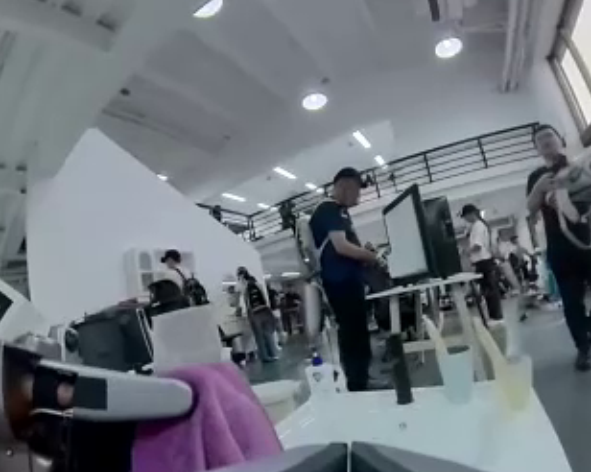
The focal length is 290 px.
> Looking at this photo, what's the depth of the surface at (121,252)?
3.7 meters
> What distance separates the surface at (121,252) from the surface at (235,114)?
4.7 meters
> The surface at (108,288) — depth?
3.3 meters
> What depth would a depth sensor at the camera report for the surface at (409,401)?
0.6 meters
> Depth reading at the surface at (361,33)?
5.1 meters
> What's the z-distance of the surface at (112,131) from the camera?
6.3 meters
